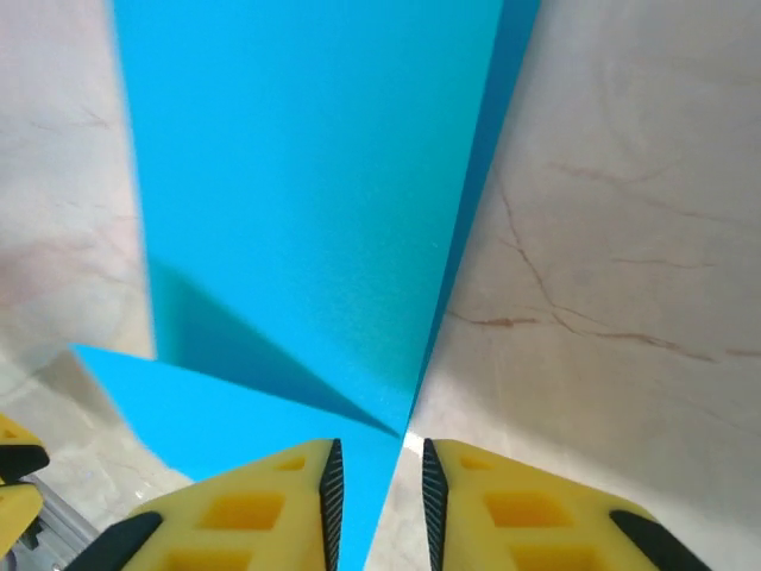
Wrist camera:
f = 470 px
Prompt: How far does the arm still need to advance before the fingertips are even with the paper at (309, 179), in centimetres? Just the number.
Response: 3.4

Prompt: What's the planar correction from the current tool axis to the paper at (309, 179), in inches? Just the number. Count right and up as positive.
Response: (-0.6, 1.9)

